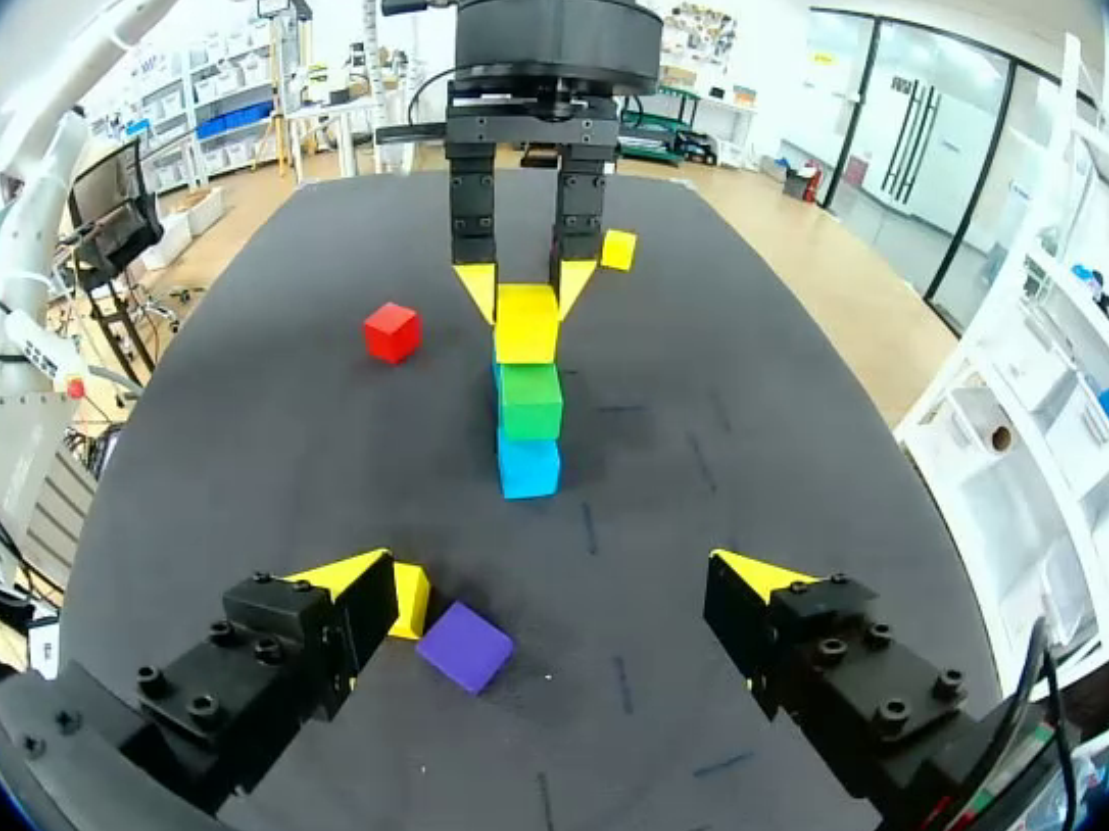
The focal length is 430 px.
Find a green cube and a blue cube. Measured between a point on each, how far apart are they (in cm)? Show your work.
Green cube: pixel (527, 388), depth ≈ 21.7 cm
Blue cube: pixel (527, 462), depth ≈ 22.2 cm
Gap across the image ≈ 3.8 cm
Depth gap = 22.2 − 21.7 = 0.5 cm
Distance = √(gap across the image² + depth gap²) = √(3.8² + 0.5²) = 3.8 cm
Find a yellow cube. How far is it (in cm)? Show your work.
Location: (527, 307)
Edges: (526, 284), (526, 362)
Size in the image = 362 − 284 = 78 px
Physical size ≈ 4.2 cm
Distance = focal length × physical size ÷ size in the image = 430 × 4.2 ÷ 78 = 23.2 cm
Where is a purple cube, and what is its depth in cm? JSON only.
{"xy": [464, 646], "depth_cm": 15.5}
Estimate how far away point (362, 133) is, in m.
2.269
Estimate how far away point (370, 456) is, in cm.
24.6
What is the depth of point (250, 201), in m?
2.361
